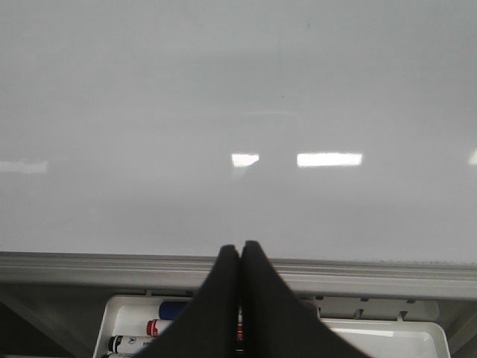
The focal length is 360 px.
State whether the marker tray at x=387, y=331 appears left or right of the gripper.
Right.

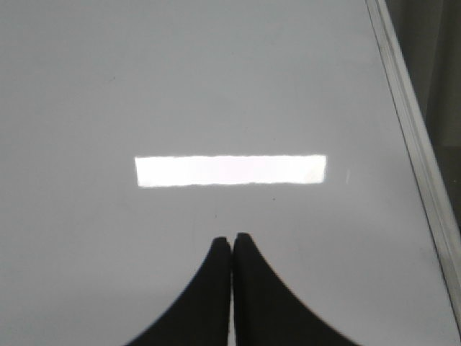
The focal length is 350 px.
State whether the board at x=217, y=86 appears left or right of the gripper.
Left.

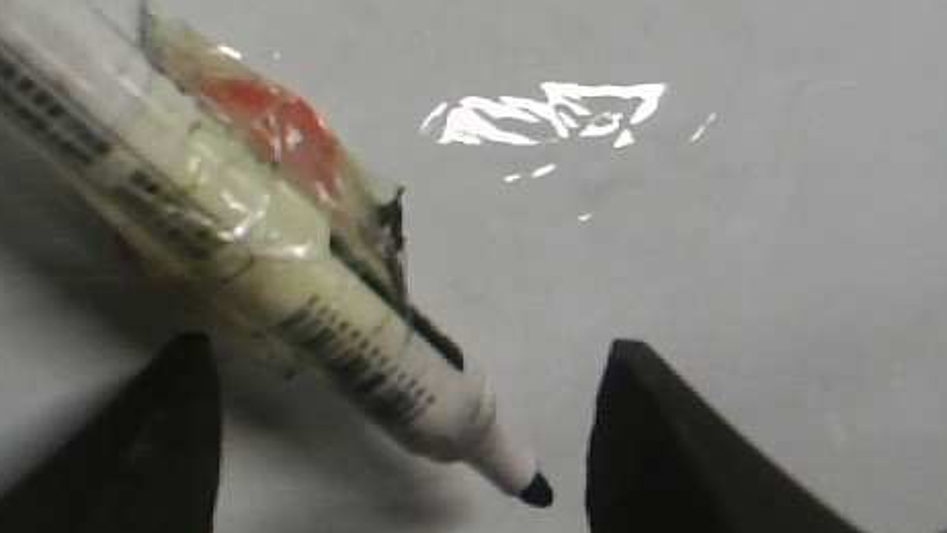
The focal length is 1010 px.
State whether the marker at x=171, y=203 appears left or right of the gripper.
Left.

